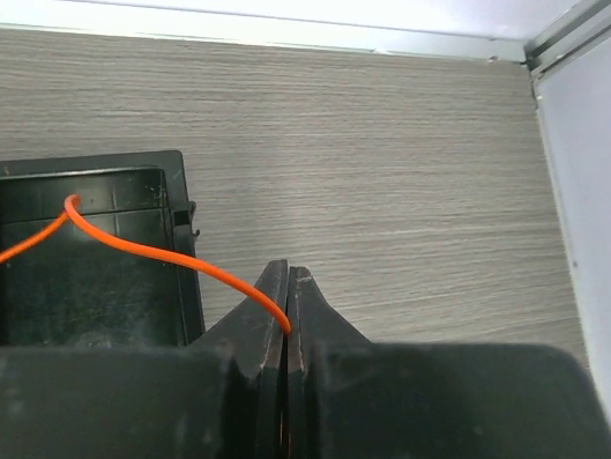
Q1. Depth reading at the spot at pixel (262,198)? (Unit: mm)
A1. 312 mm

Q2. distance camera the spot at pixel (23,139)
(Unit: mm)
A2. 275 mm

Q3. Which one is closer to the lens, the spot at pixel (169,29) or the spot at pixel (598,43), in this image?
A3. the spot at pixel (169,29)

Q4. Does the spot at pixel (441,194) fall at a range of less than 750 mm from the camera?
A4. yes

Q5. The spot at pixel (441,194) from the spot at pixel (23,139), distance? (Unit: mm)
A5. 295 mm

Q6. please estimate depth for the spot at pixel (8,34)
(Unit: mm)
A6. 285 mm

